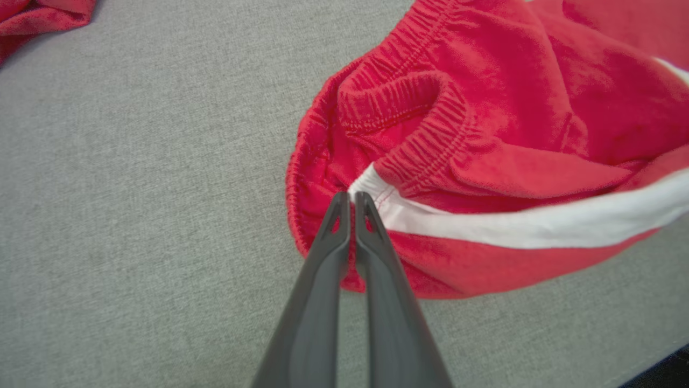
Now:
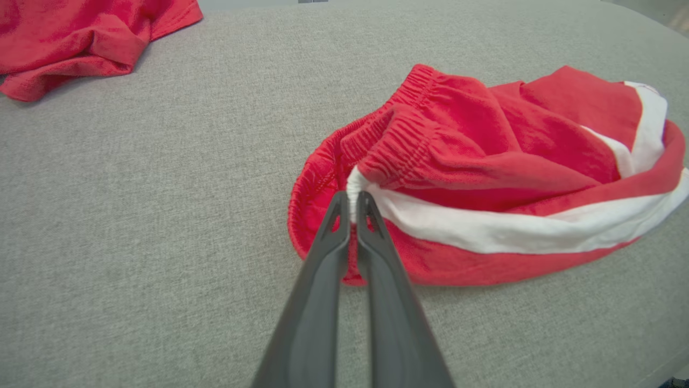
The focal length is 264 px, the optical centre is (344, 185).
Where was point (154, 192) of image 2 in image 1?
[125, 166]
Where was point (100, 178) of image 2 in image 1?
[70, 153]
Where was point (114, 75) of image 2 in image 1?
[72, 28]
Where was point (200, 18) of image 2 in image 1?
out of view
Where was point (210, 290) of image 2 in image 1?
[194, 271]
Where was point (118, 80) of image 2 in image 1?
[77, 33]
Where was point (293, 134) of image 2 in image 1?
[274, 83]
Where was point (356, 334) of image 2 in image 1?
[351, 313]
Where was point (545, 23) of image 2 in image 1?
out of view
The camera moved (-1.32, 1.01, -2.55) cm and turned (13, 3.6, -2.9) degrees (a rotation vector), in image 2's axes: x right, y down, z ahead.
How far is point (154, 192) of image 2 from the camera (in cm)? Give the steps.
Same point in image 1: (125, 166)
Lens distortion: small
Without the rotation = (125, 166) rotated by (-13, -3.6, 2.9) degrees = (94, 215)
Shift in x = 94 - 154 = -60 px
Pixels from centre = 94 - 344 = -250 px
Depth = (focal length × move right - pixels from centre × move ahead) / shift = (264 × (-1.32) - (-250) × (-2.55)) / (-60) = (-348.48 - 637.5) / (-60) = -985.98 / (-60) = 16.4 cm
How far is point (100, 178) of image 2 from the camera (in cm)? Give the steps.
Same point in image 1: (70, 153)
Lens distortion: too large to triangulate
Depth ≈ 16.4 cm
